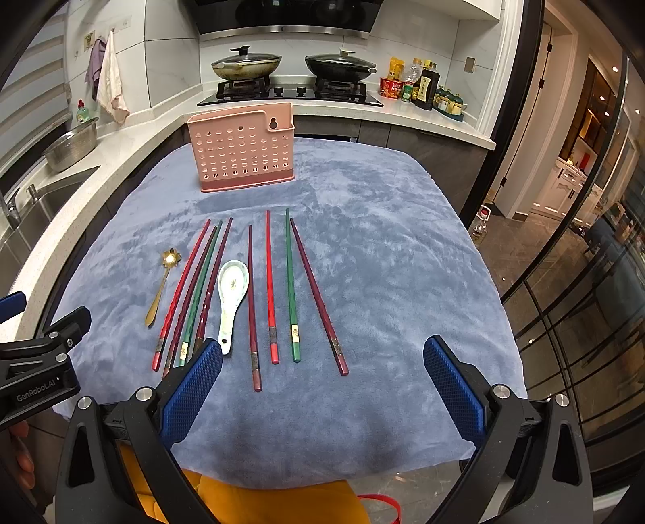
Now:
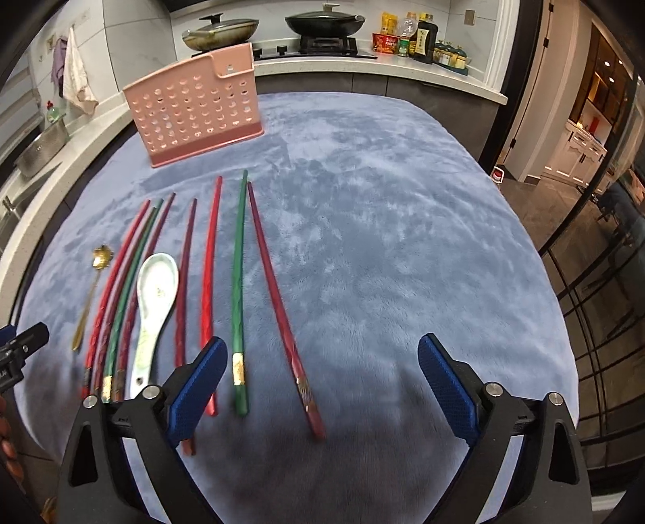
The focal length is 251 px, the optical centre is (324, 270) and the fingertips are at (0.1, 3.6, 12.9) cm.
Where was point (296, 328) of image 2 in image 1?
[329, 312]
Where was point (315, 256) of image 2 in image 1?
[339, 272]
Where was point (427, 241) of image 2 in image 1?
[409, 267]
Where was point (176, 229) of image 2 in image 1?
[238, 245]
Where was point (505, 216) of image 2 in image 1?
[468, 252]
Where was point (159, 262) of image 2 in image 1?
[234, 266]
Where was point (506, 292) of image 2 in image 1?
[460, 300]
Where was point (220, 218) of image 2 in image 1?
[273, 242]
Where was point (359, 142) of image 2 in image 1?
[367, 194]
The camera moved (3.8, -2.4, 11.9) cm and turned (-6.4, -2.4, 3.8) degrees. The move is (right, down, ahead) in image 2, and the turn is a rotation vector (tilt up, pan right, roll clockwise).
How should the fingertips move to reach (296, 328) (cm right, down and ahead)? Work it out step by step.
Same point in image 1: (329, 312)
Lens distortion: small
Without the rotation = (329, 312) rotated by (6.4, 2.4, -3.8) degrees = (341, 283)
Disparity in x = 341 − 296 = 45 px
Pixels from centre = 341 − 324 = 17 px
Depth = (focal length × move right − pixels from centre × move ahead) ÷ disparity = (251 × 3.8 − 17 × 11.9) ÷ 45 = (953.8 − 202.3) ÷ 45 = 751.5 ÷ 45 = 16.7 cm
Right of the camera = (x − centre x) × depth ÷ focal length = (296 − 324) × 16.7 ÷ 251 = -1.9 cm
Down from the camera = (y − centre y) × depth ÷ focal length = (328 − 270) × 16.7 ÷ 251 = 3.9 cm
From the fingertips = (right, down, depth) − fingertips = (-1.9, 3.9, 16.7) − (0.1, 3.6, 12.9) = (-2.0, 0.3, 3.8) cm
Would closing now pinch that exact spot? no
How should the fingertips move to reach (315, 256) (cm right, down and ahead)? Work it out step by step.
Same point in image 1: (339, 272)
Lens distortion: small
Without the rotation = (339, 272) rotated by (6.4, 2.4, -3.8) degrees = (349, 242)
Disparity in x = 349 − 315 = 34 px
Pixels from centre = 349 − 324 = 25 px
Depth = (focal length × move right − pixels from centre × move ahead) ÷ disparity = (251 × 3.8 − 25 × 11.9) ÷ 34 = (953.8 − 297.5) ÷ 34 = 656.3 ÷ 34 = 19.3 cm
Right of the camera = (x − centre x) × depth ÷ focal length = (315 − 324) × 19.3 ÷ 251 = -0.7 cm
Down from the camera = (y − centre y) × depth ÷ focal length = (256 − 270) × 19.3 ÷ 251 = -1.1 cm
From the fingertips = (right, down, depth) − fingertips = (-0.7, -1.1, 19.3) − (0.1, 3.6, 12.9) = (-0.8, -4.7, 6.4) cm
Would closing now pinch that exact spot? no
